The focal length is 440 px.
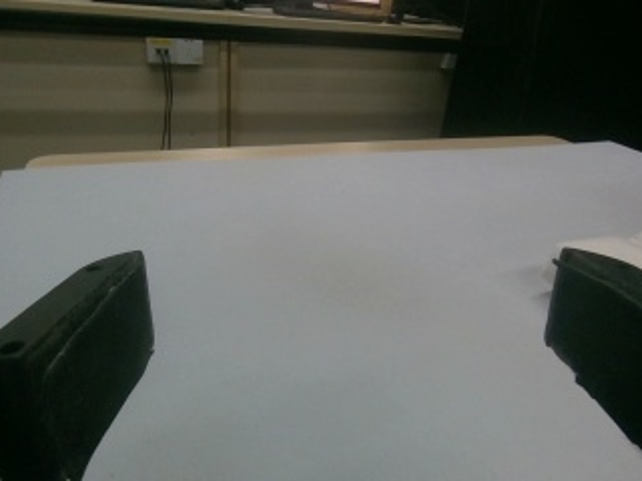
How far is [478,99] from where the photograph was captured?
1385 millimetres

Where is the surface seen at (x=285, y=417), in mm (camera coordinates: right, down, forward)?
(-16, 78, 191)

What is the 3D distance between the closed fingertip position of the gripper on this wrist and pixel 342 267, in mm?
186

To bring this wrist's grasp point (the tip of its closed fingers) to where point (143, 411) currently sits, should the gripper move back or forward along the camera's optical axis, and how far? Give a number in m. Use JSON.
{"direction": "forward", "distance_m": 0.071}

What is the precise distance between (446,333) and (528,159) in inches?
15.40

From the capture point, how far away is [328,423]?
0.625 ft

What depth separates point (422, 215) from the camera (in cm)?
37.9

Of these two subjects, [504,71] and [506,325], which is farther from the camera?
[504,71]

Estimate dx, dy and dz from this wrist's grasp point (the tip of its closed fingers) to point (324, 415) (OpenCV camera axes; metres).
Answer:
(-0.004, 0.071, 0.080)

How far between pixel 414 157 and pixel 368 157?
59 mm

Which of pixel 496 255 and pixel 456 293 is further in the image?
pixel 496 255

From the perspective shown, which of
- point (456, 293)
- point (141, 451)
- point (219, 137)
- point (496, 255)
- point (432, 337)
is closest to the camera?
point (141, 451)

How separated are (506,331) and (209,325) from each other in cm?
16.9

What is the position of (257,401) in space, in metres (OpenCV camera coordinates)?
(-0.029, 0.073, 0.196)

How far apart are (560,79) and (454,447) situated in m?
1.208

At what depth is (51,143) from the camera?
1.279m

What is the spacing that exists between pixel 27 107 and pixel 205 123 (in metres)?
0.522

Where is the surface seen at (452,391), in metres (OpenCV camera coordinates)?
(0.064, 0.074, 0.214)

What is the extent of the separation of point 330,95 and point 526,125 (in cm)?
71.3

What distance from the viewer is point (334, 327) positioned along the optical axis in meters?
0.246

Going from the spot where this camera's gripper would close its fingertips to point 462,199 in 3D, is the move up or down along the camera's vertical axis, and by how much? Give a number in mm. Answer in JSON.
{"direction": "up", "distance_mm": 47}

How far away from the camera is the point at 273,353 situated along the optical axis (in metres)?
0.223

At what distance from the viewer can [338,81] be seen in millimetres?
1631

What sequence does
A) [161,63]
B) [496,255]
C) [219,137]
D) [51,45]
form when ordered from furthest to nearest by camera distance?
[219,137]
[161,63]
[51,45]
[496,255]

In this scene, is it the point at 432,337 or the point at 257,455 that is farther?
the point at 432,337

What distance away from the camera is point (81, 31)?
112.1cm

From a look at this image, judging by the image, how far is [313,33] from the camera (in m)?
1.279
